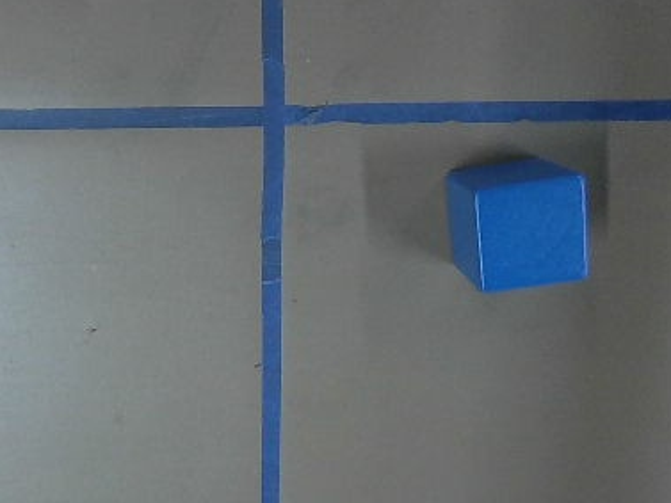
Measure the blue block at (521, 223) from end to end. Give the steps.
Physical size ≈ 6.4 cm
Opposite edges: (450, 231), (586, 216)
Size in pixels = sqrt((586 - 450)^2 + (231 - 216)^2) = 137 px
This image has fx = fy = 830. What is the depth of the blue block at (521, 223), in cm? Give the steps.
Depth = focal length * physical size / size in pixels = 830 * 6.4 / 137 = 38.8 cm
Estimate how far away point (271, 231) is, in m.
0.420
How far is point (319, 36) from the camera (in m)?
0.394
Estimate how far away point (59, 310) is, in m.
0.430
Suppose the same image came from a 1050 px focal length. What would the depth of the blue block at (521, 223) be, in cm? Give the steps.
Depth = focal length * physical size / size in pixels = 1050 * 6.4 / 137 = 49.1 cm
